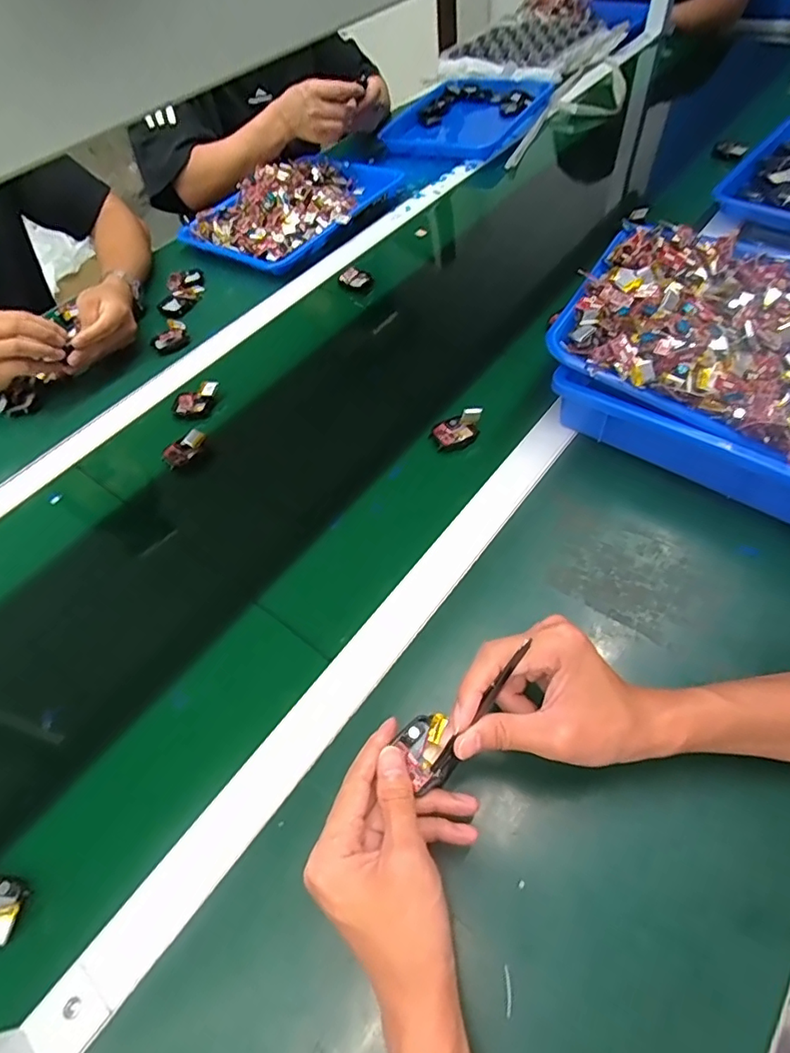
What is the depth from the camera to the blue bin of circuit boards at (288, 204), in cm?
87.5
